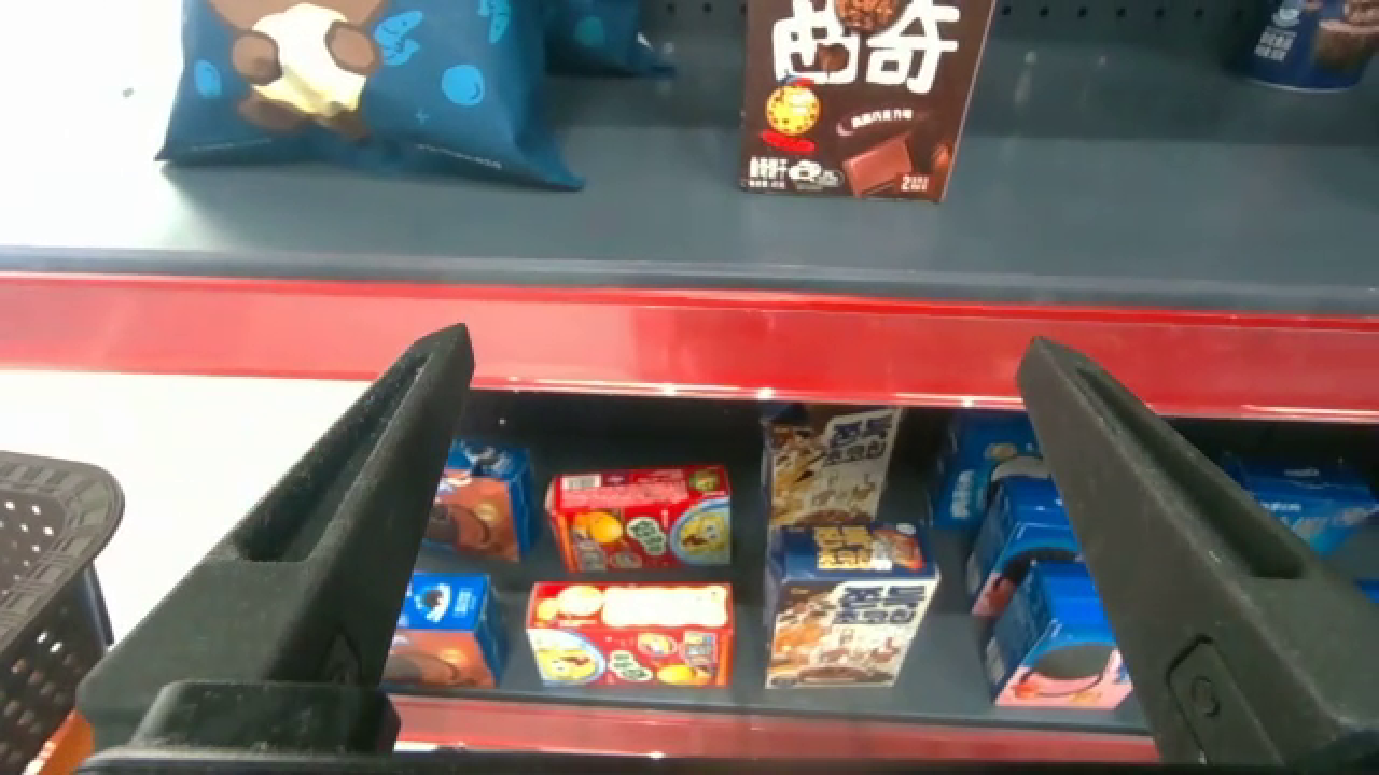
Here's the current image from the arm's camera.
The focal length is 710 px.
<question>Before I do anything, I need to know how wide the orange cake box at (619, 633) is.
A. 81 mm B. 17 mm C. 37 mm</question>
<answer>A</answer>
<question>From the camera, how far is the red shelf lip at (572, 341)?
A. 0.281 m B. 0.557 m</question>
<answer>A</answer>
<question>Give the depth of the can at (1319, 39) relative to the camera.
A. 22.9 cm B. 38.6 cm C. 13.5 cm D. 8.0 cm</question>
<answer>B</answer>
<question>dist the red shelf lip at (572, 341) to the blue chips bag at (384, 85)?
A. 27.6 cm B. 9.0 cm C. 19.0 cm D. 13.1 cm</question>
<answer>D</answer>
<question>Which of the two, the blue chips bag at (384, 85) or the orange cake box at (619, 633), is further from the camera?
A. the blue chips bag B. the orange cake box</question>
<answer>B</answer>
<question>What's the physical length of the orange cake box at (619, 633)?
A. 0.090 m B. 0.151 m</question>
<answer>B</answer>
